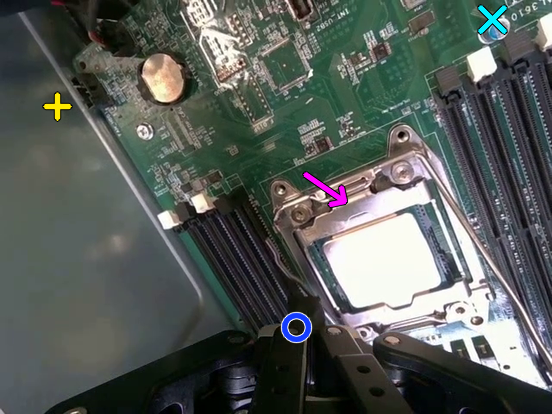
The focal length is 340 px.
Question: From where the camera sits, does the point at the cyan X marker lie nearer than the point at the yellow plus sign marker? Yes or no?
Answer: yes

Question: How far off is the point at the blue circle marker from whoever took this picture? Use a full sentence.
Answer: In this image, the depth of the point at the blue circle marker is roughly 4.5 inches.

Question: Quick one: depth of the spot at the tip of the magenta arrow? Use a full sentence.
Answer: From where the picture was taken, the spot at the tip of the magenta arrow is about 5.7 inches away.

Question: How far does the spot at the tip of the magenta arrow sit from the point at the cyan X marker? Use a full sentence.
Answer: Going straight from the point at the cyan X marker to the spot at the tip of the magenta arrow covers 3.2 inches.

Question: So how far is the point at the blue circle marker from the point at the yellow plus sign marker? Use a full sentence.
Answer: The real-world distance between the point at the blue circle marker and the point at the yellow plus sign marker is approximately 5.3 inches.

